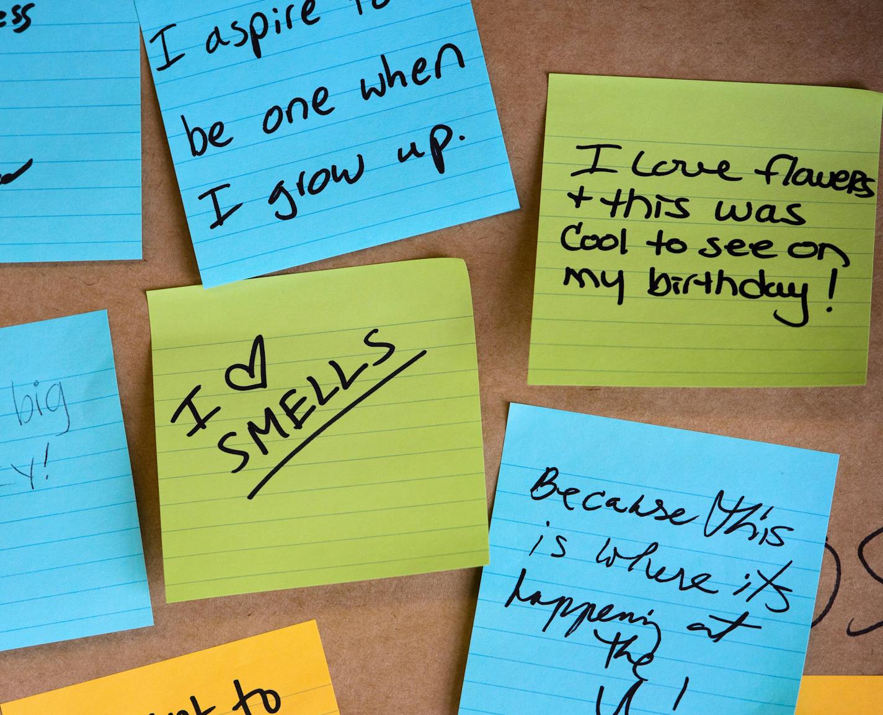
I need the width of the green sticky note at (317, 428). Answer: approximately 10.0 cm
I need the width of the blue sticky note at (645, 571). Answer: approximately 9.3 cm
